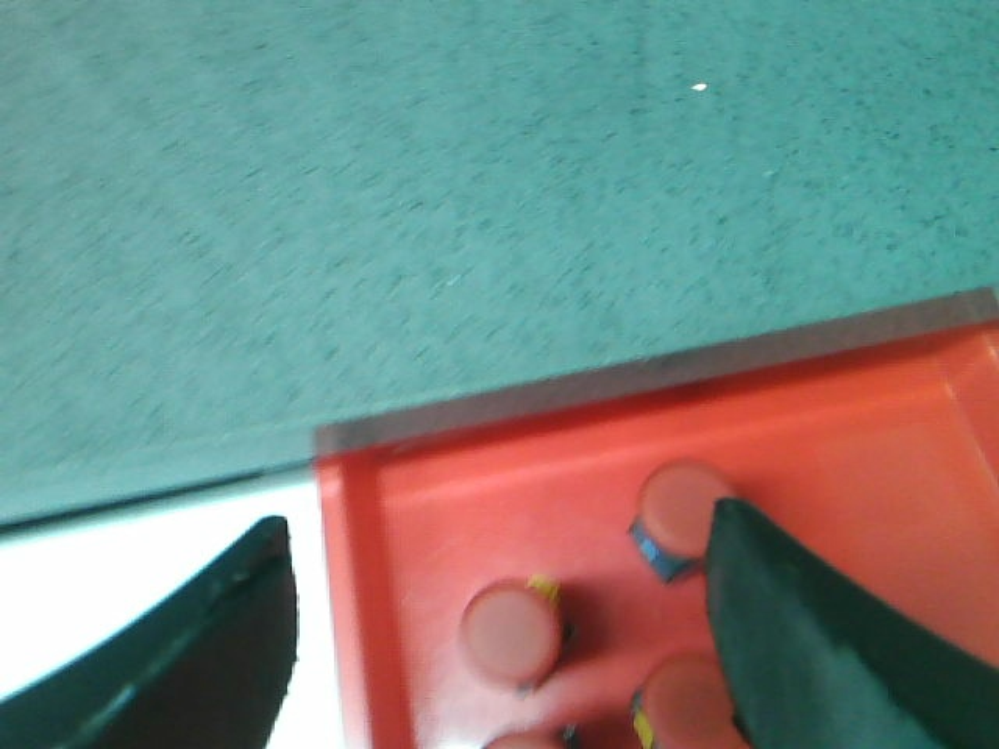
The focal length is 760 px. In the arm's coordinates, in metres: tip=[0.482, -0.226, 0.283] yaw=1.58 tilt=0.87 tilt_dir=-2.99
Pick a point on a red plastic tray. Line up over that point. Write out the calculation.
Red plastic tray: pixel (865, 451)
Going straight down, the gripper lands at: (610, 696)
Gap right in the image ≈ 0.130 m
Gap up in the image ≈ 0.100 m
Image right, in the arm's axes = (cos(yaw), sin(yaw)) = (cos(1.58), sin(1.58)) = (-0.009, 1.000)
Image up, in the arm's axes = (-sin(yaw), cos(yaw)) = (-1.000, -0.009)
Move = gap right × image right + gap up × image up = 0.130 × (-0.009, 1.000) + 0.100 × (-1.000, -0.009) = (-0.101, 0.129) m
Goal = tip + move = (0.482, -0.226) + (-0.101, 0.129) = (0.381, -0.097) m
Distance to move = √((-0.101)² + 0.129²) = 0.164 m
Lined up before the move (within 0.02 m)? 0.164 ≥ 0.02, so no
